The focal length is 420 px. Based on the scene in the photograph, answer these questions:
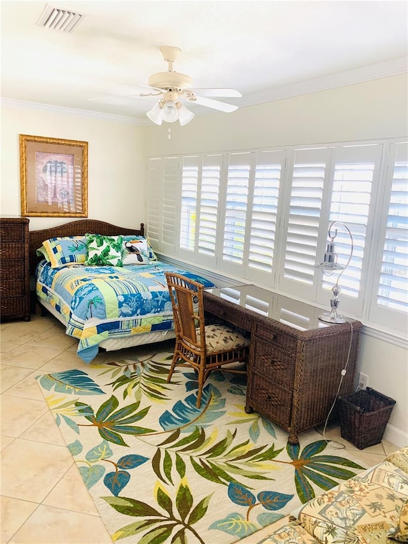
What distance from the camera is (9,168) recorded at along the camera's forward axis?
474 cm

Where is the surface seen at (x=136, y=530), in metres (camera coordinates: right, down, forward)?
(-0.32, 1.23, 1.98)

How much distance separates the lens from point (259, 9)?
80.4 inches

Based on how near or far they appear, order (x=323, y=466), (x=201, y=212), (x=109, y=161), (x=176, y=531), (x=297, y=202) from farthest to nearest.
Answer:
(x=109, y=161), (x=201, y=212), (x=297, y=202), (x=323, y=466), (x=176, y=531)

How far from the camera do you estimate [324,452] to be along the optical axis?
2.66 m

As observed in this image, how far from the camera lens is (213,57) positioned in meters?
2.75

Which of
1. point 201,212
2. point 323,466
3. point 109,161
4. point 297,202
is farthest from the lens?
point 109,161

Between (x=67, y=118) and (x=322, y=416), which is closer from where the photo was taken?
(x=322, y=416)

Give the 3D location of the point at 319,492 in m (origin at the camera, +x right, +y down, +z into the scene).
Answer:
(0.63, 1.21, 2.28)

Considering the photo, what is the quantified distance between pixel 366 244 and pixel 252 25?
5.11 feet

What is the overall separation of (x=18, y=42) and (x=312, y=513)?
10.2 feet

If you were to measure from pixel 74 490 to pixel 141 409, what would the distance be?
2.88 feet

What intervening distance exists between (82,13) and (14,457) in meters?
2.48

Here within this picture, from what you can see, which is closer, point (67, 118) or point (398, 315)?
point (398, 315)

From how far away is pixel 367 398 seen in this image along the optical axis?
2.86 m

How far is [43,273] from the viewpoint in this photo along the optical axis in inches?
183

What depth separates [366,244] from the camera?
286cm

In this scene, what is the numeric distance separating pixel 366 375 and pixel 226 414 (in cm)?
103

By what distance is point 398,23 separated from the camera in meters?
2.10

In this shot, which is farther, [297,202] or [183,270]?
[183,270]

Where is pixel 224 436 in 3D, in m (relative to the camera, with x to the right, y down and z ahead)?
(0.14, 1.09, 2.76)

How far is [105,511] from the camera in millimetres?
2072

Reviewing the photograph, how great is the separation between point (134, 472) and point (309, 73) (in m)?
2.89
